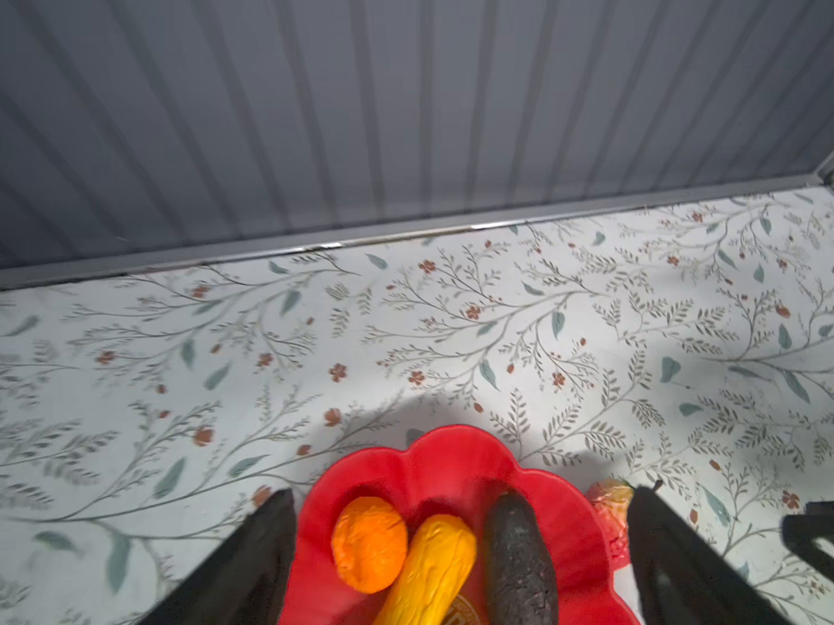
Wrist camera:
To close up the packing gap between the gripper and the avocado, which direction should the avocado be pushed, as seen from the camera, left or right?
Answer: left
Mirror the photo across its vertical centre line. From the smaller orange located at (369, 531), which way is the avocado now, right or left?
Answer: left
